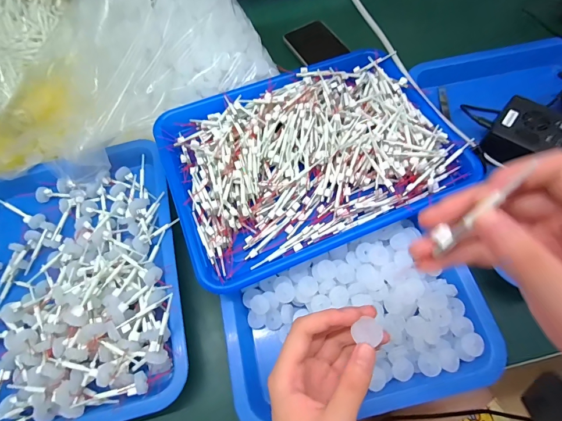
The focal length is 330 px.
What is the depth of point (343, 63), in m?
0.37
